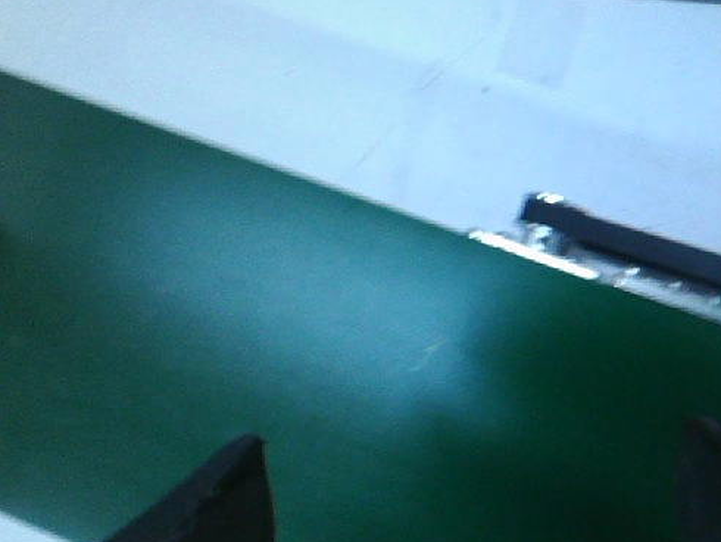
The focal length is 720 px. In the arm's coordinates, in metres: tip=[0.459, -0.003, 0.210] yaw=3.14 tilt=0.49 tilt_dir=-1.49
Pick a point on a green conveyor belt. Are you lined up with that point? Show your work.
Green conveyor belt: at (467, 408)
Where the gripper would land: (497, 432)
Error right in the picture ≈ -0.010 m
Error up in the picture ≈ 0.008 m
Picture right, in the arm's axes = (cos(yaw), sin(yaw)) = (cos(3.14), sin(3.14)) = (-1.000, 0.002)
Picture up, in the arm's axes = (-sin(yaw), cos(yaw)) = (-0.002, -1.000)
Move = error right · picture right + error up · picture up = -0.010 · (-1.000, 0.002) + 0.008 · (-0.002, -1.000) = (0.010, -0.008) m
New position = tip + move = (0.459, -0.003) + (0.010, -0.008) = (0.469, -0.011) m
Length of the move = √(0.010² + (-0.008)²) = 0.013 m
Lined up (within 0.02 m)? 0.013 < 0.02, so yes
